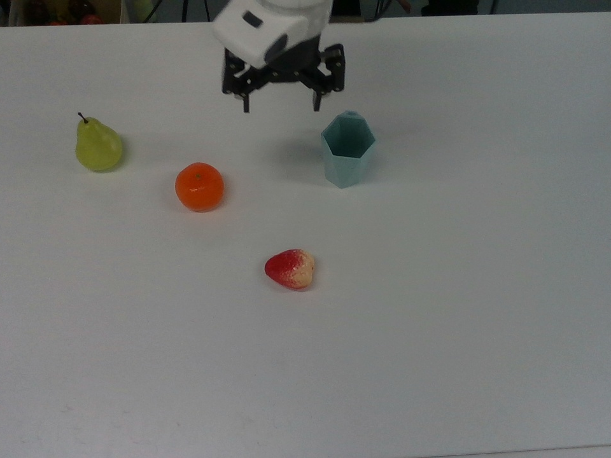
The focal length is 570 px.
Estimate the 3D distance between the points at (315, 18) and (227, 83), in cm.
16.1
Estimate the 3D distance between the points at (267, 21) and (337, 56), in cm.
14.0
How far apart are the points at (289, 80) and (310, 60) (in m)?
0.06
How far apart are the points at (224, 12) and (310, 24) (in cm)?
8.5
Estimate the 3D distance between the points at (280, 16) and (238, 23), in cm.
4.2
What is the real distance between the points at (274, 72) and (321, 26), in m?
0.10
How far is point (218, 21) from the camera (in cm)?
55.6
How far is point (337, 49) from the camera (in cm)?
67.4
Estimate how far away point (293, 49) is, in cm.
60.7
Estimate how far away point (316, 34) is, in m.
0.61
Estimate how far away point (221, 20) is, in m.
0.56
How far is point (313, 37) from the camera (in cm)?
60.6
